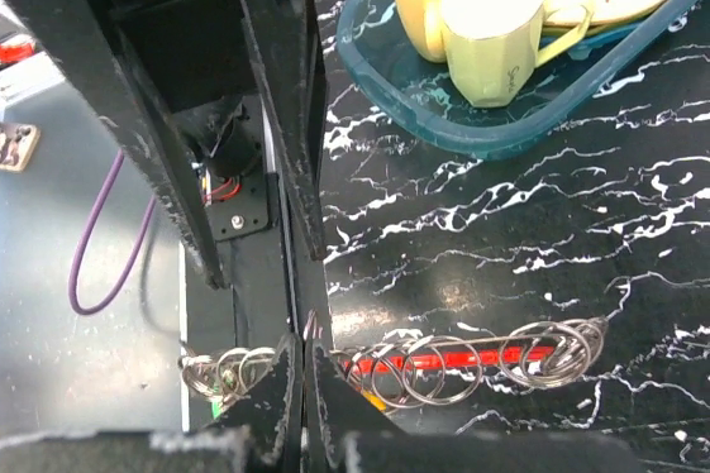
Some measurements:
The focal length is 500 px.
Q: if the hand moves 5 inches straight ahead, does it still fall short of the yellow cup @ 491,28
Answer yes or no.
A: yes
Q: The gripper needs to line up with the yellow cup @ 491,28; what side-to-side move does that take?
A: right 5.8 inches
